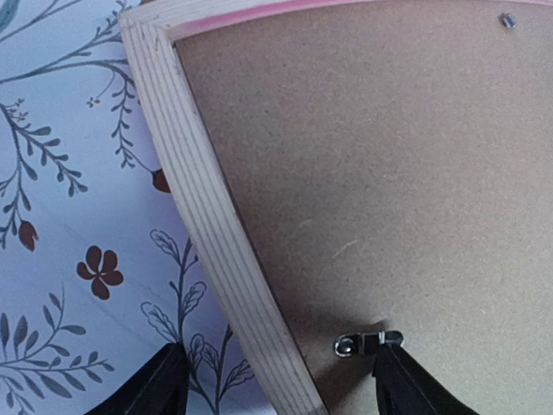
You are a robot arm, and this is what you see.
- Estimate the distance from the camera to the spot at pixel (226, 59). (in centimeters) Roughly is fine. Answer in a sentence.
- The distance between the lens and the spot at pixel (226, 59) is 10 centimetres.
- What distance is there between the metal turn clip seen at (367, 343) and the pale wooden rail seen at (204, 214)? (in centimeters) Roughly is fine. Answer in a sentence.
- The distance of the metal turn clip seen at (367, 343) from the pale wooden rail seen at (204, 214) is about 7 centimetres.
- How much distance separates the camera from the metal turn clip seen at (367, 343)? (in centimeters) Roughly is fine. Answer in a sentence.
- The range from the camera to the metal turn clip seen at (367, 343) is 10 centimetres.
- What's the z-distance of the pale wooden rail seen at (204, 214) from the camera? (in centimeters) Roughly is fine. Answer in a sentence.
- The pale wooden rail seen at (204, 214) has a depth from the camera of 9 centimetres.
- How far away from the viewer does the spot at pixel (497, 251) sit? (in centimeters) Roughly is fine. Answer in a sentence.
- The image puts the spot at pixel (497, 251) at a depth of 11 centimetres.
